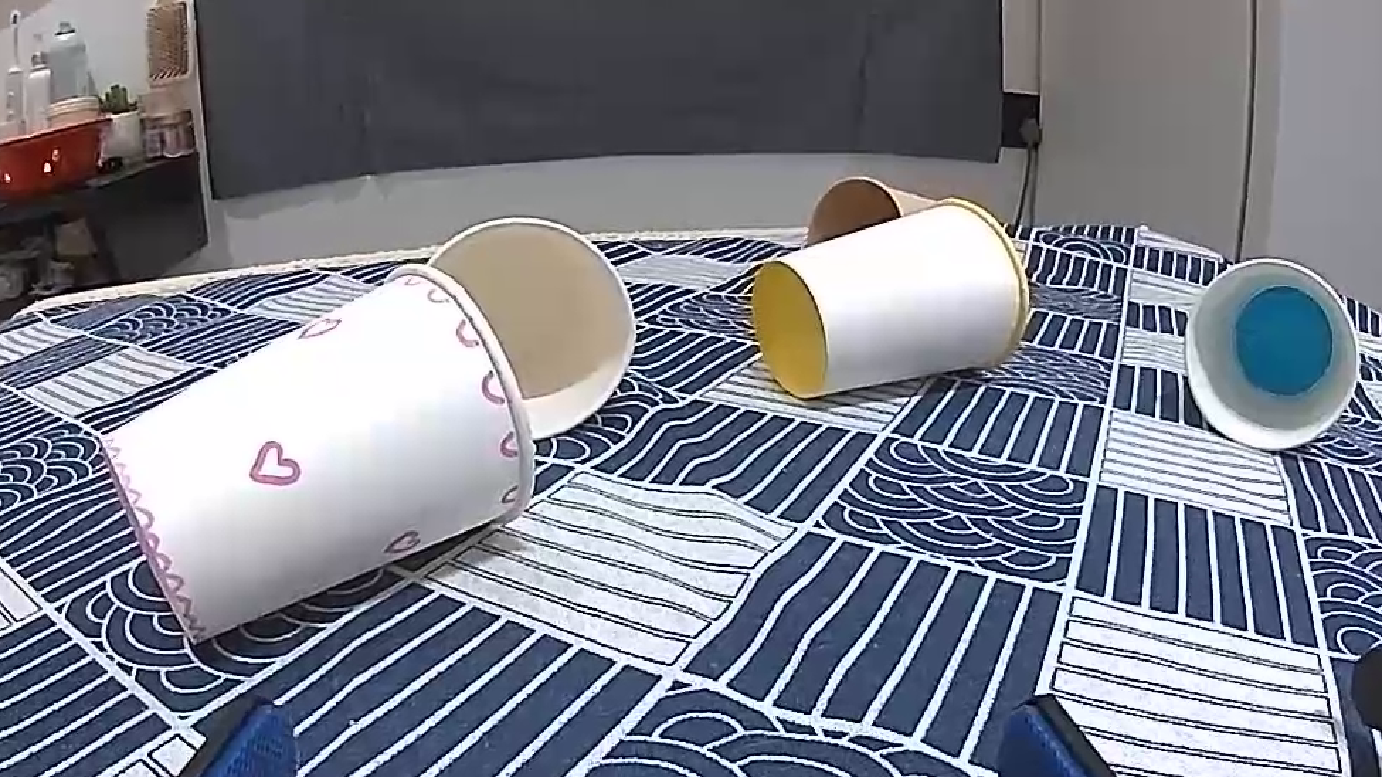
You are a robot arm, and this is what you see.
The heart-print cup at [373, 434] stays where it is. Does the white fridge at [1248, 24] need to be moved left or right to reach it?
Left.
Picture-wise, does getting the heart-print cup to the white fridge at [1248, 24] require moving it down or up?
Up.
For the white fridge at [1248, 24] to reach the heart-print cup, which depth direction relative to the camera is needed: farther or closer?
Closer.
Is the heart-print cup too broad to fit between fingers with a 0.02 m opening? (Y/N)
Y.
